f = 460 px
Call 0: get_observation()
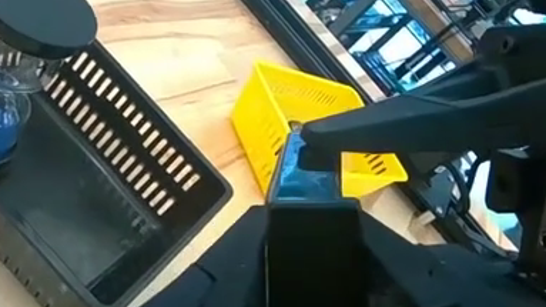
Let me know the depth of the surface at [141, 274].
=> Somewhere near 0.200 m.
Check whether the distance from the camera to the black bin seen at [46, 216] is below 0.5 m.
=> yes
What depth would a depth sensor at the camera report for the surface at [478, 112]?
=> I'd estimate 0.113 m.
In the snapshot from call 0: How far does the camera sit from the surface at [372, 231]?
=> It's roughly 0.088 m from the lens.
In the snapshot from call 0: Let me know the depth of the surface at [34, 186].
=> The surface at [34, 186] sits about 0.244 m away.
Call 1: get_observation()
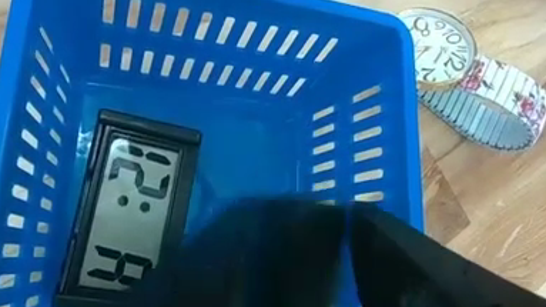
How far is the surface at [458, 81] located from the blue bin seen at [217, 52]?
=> I'd say 0.102 m.
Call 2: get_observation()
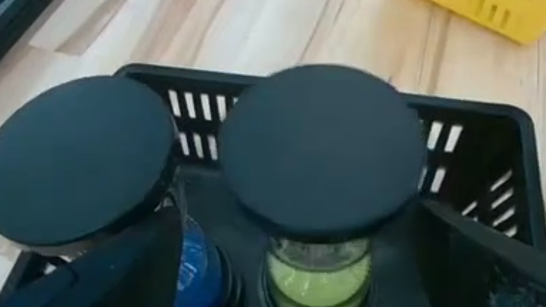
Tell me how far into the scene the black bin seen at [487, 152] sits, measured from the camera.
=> Roughly 0.170 m.
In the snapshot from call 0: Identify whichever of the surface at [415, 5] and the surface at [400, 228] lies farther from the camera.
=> The surface at [415, 5] is the farther one.
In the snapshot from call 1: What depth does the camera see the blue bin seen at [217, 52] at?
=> The blue bin seen at [217, 52] sits about 0.151 m away.
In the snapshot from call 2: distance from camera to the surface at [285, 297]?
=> Around 0.156 m.
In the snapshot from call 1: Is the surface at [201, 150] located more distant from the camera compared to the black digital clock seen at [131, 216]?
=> yes
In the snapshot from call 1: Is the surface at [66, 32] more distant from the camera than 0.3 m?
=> no
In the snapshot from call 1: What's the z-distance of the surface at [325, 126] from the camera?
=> About 0.171 m from the camera.
